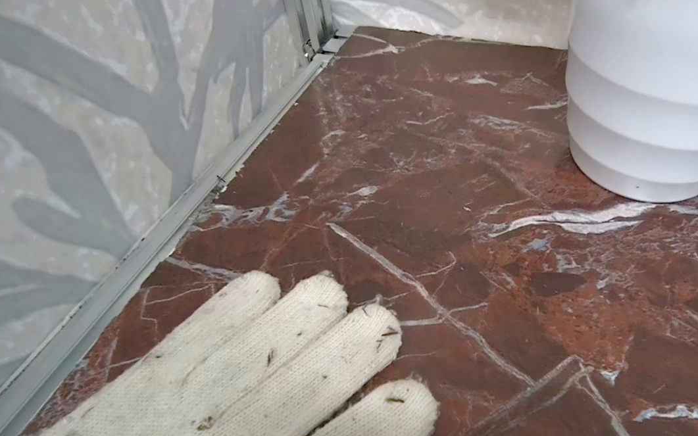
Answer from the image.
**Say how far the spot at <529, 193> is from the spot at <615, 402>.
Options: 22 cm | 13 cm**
13 cm

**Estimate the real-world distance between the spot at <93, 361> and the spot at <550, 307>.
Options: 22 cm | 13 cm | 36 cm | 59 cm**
22 cm

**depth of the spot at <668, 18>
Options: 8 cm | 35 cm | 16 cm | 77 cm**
16 cm

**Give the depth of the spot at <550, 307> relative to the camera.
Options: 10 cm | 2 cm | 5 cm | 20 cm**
20 cm

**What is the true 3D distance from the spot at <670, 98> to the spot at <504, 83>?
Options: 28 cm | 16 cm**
16 cm

